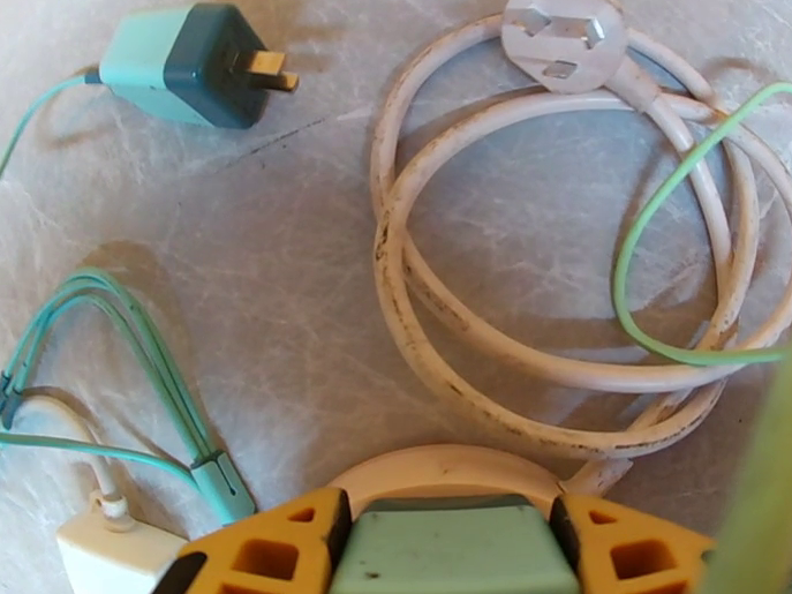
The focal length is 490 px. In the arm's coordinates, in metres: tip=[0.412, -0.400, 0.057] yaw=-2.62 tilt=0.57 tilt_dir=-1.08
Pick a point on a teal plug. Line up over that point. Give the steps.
Teal plug: at (155, 62)
Where the gripper would land: (458, 505)
Offset right in the picture ≈ -0.080 m
Offset up in the picture ≈ 0.103 m
Picture right, in the arm's axes = (cos(yaw), sin(yaw)) = (cos(-2.62), sin(-2.62)) = (-0.867, -0.498)
Picture up, in the arm's axes = (-sin(yaw), cos(yaw)) = (0.498, -0.867)
Move = offset right · picture right + offset up · picture up = -0.080 · (-0.867, -0.498) + 0.103 · (0.498, -0.867) = (0.121, -0.049) m
Target = tip + move = (0.412, -0.400) + (0.121, -0.049) = (0.533, -0.449) m
Length of the move = √(0.121² + (-0.049)²) = 0.131 m
Lined up to begin with (within 0.02 m)? 0.131 ≥ 0.02, so no
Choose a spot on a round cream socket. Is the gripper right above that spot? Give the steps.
Round cream socket: at (443, 466)
Where the gripper would land: (458, 505)
Offset right in the picture ≈ -0.002 m
Offset up in the picture ≈ -0.002 m
Picture right, in the arm's axes = (cos(yaw), sin(yaw)) = (cos(-2.62), sin(-2.62)) = (-0.867, -0.498)
Picture up, in the arm's axes = (-sin(yaw), cos(yaw)) = (0.498, -0.867)
Move = offset right · picture right + offset up · picture up = -0.002 · (-0.867, -0.498) + (-0.002) · (0.498, -0.867) = (0.001, 0.003) m
Target = tip + move = (0.412, -0.400) + (0.001, 0.003) = (0.413, -0.397) m
Length of the move = √(0.001² + 0.003²) = 0.003 m
Lined up (within 0.02 m)? 0.003 < 0.02, so yes
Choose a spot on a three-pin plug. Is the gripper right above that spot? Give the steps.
Three-pin plug: at (553, 38)
Where the gripper would land: (458, 505)
Offset right in the picture ≈ 0.025 m
Offset up in the picture ≈ 0.110 m
Picture right, in the arm's axes = (cos(yaw), sin(yaw)) = (cos(-2.62), sin(-2.62)) = (-0.867, -0.498)
Picture up, in the arm's axes = (-sin(yaw), cos(yaw)) = (0.498, -0.867)
Move = offset right · picture right + offset up · picture up = 0.025 · (-0.867, -0.498) + 0.110 · (0.498, -0.867) = (0.033, -0.108) m
Target = tip + move = (0.412, -0.400) + (0.033, -0.108) = (0.445, -0.508) m
Length of the move = √(0.033² + (-0.108)²) = 0.113 m
Lined up (within 0.02 m)? 0.113 ≥ 0.02, so no
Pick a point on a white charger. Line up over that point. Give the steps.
White charger: at (96, 554)
Where the gripper would land: (458, 505)
Offset right in the picture ≈ -0.116 m
Offset up in the picture ≈ -0.045 m
Picture right, in the arm's axes = (cos(yaw), sin(yaw)) = (cos(-2.62), sin(-2.62)) = (-0.867, -0.498)
Picture up, in the arm's axes = (-sin(yaw), cos(yaw)) = (0.498, -0.867)
Move = offset right · picture right + offset up · picture up = -0.116 · (-0.867, -0.498) + (-0.045) · (0.498, -0.867) = (0.078, 0.097) m
Target = tip + move = (0.412, -0.400) + (0.078, 0.097) = (0.490, -0.303) m
Length of the move = √(0.078² + 0.097²) = 0.124 m
Lined up to begin with (within 0.02 m)? 0.124 ≥ 0.02, so no
